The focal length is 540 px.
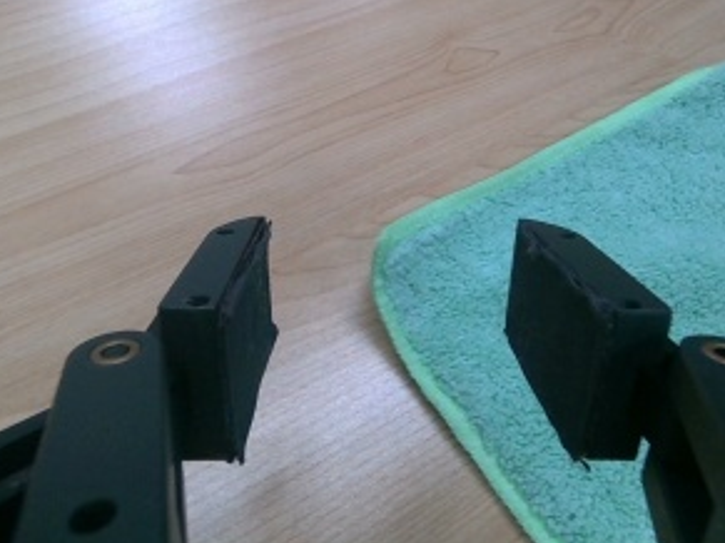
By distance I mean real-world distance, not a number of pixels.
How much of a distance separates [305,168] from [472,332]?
86 millimetres

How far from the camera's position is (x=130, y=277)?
6.74 inches

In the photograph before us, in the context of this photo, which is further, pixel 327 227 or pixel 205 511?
pixel 327 227

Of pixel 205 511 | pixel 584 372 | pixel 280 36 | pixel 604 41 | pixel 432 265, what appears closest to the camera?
pixel 584 372

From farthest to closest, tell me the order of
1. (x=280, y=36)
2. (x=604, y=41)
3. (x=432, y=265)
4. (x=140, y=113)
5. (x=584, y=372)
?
1. (x=604, y=41)
2. (x=280, y=36)
3. (x=140, y=113)
4. (x=432, y=265)
5. (x=584, y=372)

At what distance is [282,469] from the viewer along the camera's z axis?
0.145m

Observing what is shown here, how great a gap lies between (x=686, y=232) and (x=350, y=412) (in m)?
0.145

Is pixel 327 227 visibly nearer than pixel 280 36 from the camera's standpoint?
Yes

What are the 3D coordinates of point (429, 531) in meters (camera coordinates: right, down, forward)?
(0.017, 0.068, 0.140)

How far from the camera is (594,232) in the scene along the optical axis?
0.643ft

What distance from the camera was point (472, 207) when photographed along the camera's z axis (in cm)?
19.2

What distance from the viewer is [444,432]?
0.509 ft

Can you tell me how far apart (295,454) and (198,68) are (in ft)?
0.541

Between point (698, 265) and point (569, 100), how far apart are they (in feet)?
0.294

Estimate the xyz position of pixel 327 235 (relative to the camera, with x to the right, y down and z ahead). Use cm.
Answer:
(-1.2, -1.2, 18.7)

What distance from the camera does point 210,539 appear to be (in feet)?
0.442

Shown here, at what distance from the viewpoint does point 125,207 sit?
0.185 meters

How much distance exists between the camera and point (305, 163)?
8.03 inches

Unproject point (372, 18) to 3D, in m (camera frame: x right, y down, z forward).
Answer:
(0.005, -0.120, 0.256)

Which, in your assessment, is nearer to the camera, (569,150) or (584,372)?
(584,372)

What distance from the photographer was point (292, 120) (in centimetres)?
21.5

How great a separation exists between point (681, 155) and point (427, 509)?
7.04 inches

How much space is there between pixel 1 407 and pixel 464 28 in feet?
0.792
